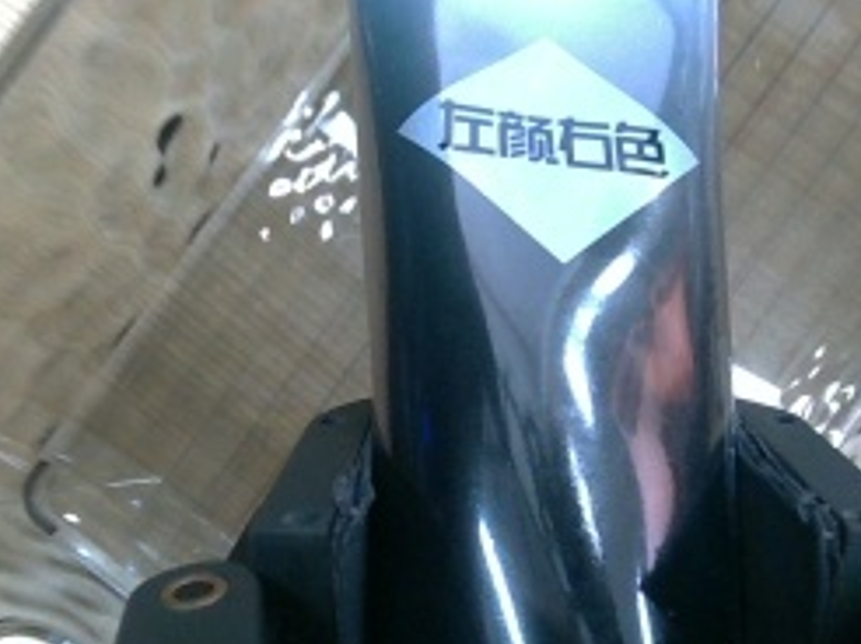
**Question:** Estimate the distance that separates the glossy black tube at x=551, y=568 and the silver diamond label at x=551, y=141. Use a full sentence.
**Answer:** The estimated distance from the silver diamond label at x=551, y=141 to the glossy black tube at x=551, y=568 is 43 millimetres.

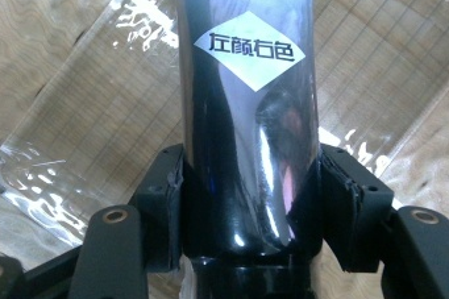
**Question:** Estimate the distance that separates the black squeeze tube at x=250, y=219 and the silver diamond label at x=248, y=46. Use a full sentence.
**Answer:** The estimated distance from the silver diamond label at x=248, y=46 to the black squeeze tube at x=250, y=219 is 46 millimetres.

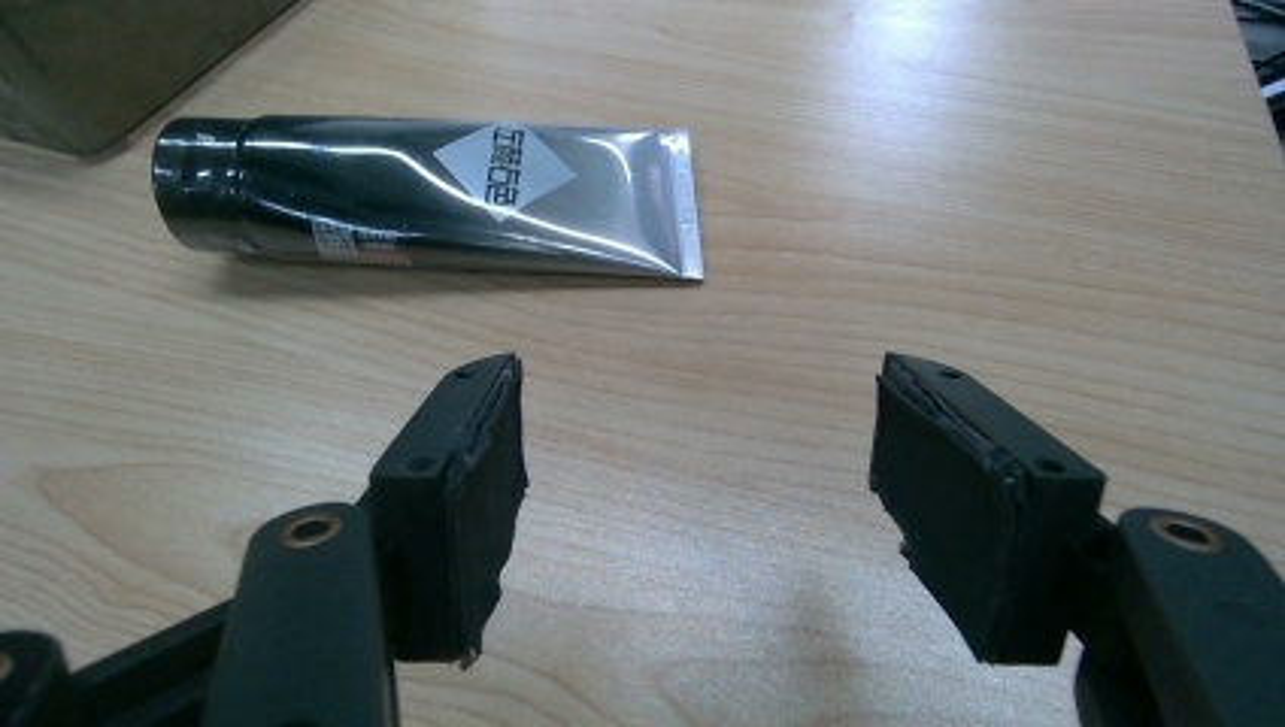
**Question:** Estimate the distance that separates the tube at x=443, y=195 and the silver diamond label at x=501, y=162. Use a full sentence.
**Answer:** The estimated distance from the silver diamond label at x=501, y=162 to the tube at x=443, y=195 is 19 millimetres.

